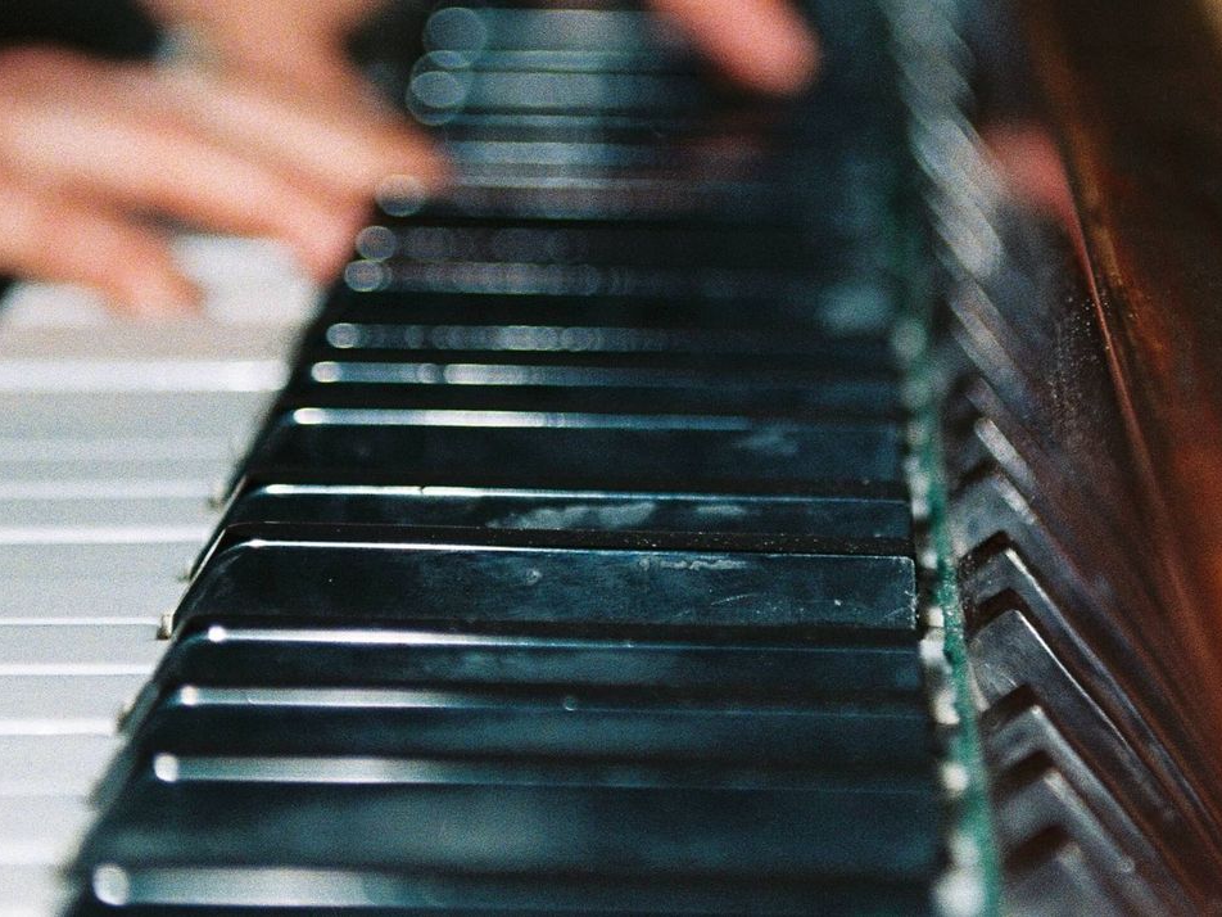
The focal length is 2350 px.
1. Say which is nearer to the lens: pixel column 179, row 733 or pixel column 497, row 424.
Pixel column 179, row 733.
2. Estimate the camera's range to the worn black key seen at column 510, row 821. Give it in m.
Approx. 0.264 m.
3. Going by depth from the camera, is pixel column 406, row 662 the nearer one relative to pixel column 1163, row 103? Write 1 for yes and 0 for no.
1
